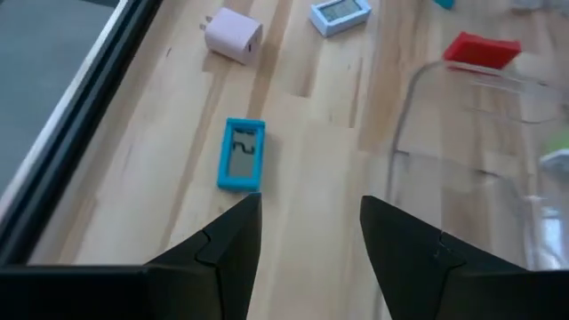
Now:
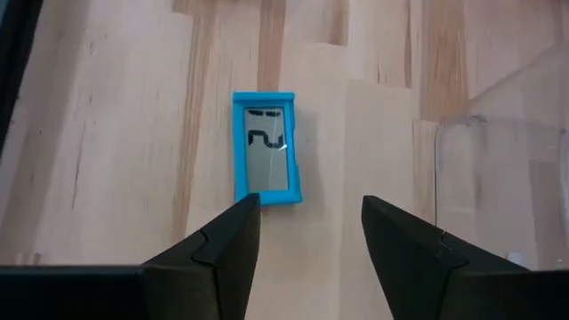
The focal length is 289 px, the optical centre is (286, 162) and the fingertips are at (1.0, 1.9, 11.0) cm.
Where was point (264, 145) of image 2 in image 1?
[242, 151]
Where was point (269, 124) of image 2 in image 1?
[247, 139]
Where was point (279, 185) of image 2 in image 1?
[247, 177]
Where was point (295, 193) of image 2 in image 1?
[257, 180]
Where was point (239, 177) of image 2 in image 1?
[222, 167]
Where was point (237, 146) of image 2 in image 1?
[224, 148]
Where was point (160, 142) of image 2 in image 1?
[179, 145]
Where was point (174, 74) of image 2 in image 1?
[196, 106]
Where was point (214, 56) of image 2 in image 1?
[222, 98]
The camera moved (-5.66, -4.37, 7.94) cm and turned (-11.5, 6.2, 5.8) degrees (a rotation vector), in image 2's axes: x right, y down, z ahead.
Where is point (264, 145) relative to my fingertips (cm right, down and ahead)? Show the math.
Same point in image 1: (242, 151)
Lens distortion: small
With the camera's turn undone = (242, 151) rotated by (11.5, -6.2, -5.8) degrees = (204, 97)
Disparity in x = 204 - 264 = -60 px
Pixels from centre = 204 - 286 = -82 px
Depth = (focal length * move right - pixels from centre * move ahead) / disparity = (289 * (-5.66) - (-82) * 7.94) / (-60) = (-1635.74 - (-651.08)) / (-60) = -984.66 / (-60) = 16.4 cm
Right of the camera = (x - centre x) * depth / focal length = (264 - 286) * 16.4 / 289 = -1.2 cm
Down from the camera = (y - centre y) * depth / focal length = (145 - 162) * 16.4 / 289 = -1.0 cm
From the fingertips = (right, down, depth) - fingertips = (-1.2, -1.0, 16.4) - (1.0, 1.9, 11.0) = (-2.2, -2.9, 5.4) cm
Between the fingers? no
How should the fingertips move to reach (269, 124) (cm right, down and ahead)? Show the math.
Same point in image 1: (247, 139)
Lens distortion: small
With the camera's turn undone = (247, 139) rotated by (11.5, -6.2, -5.8) degrees = (207, 84)
Disparity in x = 207 - 269 = -62 px
Pixels from centre = 207 - 286 = -79 px
Depth = (focal length * move right - pixels from centre * move ahead) / disparity = (289 * (-5.66) - (-79) * 7.94) / (-62) = (-1635.74 - (-627.26)) / (-62) = -1008.48 / (-62) = 16.3 cm
Right of the camera = (x - centre x) * depth / focal length = (269 - 286) * 16.3 / 289 = -1.0 cm
Down from the camera = (y - centre y) * depth / focal length = (124 - 162) * 16.3 / 289 = -2.1 cm
From the fingertips = (right, down, depth) - fingertips = (-1.0, -2.1, 16.3) - (1.0, 1.9, 11.0) = (-2.0, -4.0, 5.3) cm
Between the fingers? no
